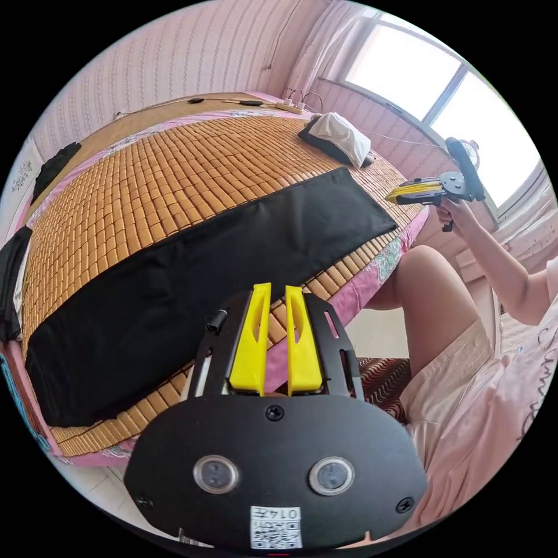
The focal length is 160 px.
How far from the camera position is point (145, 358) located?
0.181 m

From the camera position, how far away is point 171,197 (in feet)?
1.007

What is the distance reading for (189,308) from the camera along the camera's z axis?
22.8cm

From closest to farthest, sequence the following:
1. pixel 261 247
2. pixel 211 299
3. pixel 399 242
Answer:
pixel 211 299
pixel 261 247
pixel 399 242

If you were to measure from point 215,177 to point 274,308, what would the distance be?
0.379m

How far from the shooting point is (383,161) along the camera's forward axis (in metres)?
0.824

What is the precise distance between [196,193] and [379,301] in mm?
701

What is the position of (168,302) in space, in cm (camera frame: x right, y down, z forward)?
(-17.6, 2.8, 22.2)

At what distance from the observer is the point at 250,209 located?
330 millimetres

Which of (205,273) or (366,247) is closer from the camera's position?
(205,273)

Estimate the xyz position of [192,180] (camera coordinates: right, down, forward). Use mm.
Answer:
(-231, -274, 342)

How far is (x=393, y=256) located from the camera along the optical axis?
16.87 inches

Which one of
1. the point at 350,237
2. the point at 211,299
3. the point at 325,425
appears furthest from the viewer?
the point at 350,237

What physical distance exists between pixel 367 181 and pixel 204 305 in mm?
774

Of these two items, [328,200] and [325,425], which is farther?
[328,200]

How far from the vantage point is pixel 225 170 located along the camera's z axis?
381 mm

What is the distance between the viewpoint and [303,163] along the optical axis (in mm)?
486

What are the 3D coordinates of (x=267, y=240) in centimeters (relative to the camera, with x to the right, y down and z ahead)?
(-2.5, -8.5, 30.9)

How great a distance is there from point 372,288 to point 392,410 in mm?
315

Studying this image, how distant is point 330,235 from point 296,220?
8.7cm

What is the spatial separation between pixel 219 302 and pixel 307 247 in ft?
0.654

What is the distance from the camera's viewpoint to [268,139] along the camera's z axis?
0.513 metres

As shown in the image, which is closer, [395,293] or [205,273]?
[205,273]
